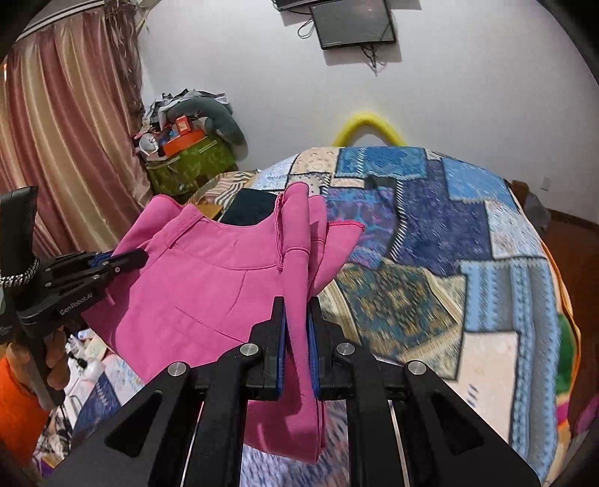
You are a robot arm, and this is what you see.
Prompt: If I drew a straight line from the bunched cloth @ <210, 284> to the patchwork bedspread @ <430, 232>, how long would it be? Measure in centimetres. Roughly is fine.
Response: 43cm

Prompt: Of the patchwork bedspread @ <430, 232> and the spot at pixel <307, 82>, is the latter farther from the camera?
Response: Yes

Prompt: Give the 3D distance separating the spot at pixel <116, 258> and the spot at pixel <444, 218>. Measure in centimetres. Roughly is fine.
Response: 54cm

